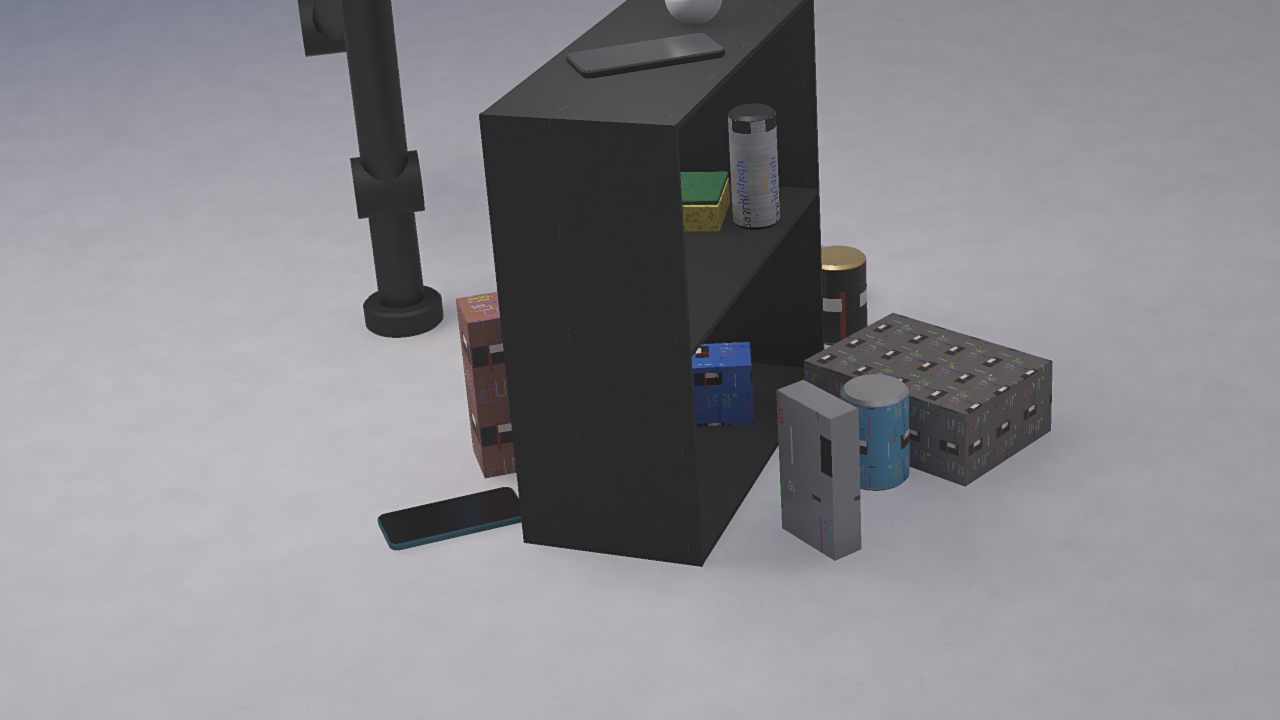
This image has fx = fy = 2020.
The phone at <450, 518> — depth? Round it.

The phone at <450, 518> sits about 2.2 m away.

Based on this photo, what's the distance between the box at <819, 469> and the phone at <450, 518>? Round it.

Looks like 0.4 m.

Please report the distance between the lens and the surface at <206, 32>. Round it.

4.1 m.

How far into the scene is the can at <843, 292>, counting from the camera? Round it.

The can at <843, 292> sits about 2.5 m away.

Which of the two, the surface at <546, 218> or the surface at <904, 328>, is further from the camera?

The surface at <904, 328> is further.

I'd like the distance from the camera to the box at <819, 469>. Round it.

2.1 m.

